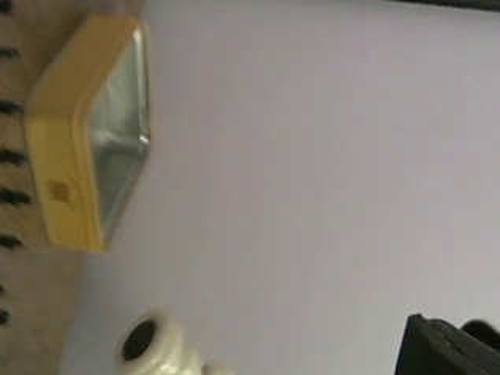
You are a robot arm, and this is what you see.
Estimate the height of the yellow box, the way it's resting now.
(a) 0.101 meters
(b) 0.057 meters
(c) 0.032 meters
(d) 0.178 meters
b
